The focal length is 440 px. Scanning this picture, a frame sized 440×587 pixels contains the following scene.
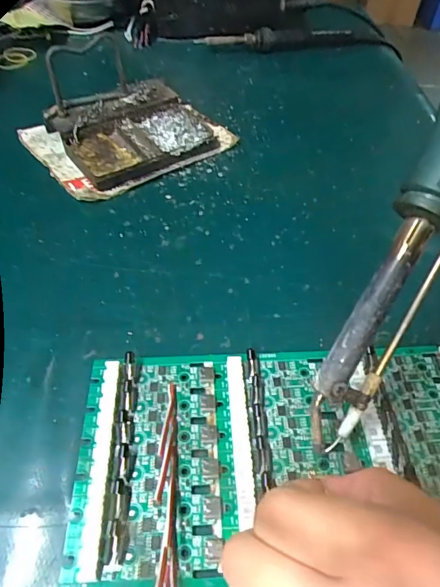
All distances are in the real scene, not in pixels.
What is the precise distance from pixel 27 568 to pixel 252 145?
33.0 cm

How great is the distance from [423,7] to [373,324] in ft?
8.964

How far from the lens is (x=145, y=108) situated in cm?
38.1

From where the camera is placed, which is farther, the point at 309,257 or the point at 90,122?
the point at 90,122

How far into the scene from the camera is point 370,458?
20.3 cm

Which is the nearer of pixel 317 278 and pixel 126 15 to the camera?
pixel 317 278

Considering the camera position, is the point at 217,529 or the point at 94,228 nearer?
the point at 217,529

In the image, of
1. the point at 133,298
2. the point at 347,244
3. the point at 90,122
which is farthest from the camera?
the point at 90,122

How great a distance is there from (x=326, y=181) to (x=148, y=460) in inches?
9.81

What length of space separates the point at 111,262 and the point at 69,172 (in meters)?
0.106

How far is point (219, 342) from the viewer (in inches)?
9.79

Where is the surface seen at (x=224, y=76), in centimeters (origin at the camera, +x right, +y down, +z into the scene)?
(0.4, -22.6, 45.6)

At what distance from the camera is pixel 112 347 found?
0.244 metres

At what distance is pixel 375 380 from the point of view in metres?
0.193

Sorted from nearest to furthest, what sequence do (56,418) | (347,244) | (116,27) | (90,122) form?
(56,418) < (347,244) < (90,122) < (116,27)

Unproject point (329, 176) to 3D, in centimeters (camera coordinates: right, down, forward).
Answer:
(8.7, -9.3, 35.0)

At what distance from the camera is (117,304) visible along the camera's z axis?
0.265 m

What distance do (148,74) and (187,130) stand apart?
0.488 ft

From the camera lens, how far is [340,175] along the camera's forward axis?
1.155ft

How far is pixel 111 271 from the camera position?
0.280 m

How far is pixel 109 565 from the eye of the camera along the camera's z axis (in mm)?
173

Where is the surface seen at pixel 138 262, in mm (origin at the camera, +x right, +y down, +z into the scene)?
(-53, -21, 288)

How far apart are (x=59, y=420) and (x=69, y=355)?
1.51 inches
